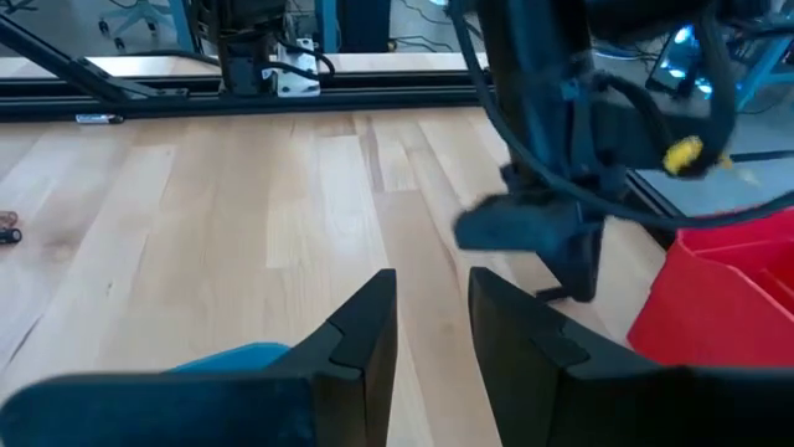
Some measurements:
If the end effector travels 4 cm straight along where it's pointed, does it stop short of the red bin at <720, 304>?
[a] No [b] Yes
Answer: b
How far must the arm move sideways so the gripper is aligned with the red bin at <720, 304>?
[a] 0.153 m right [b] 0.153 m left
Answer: a
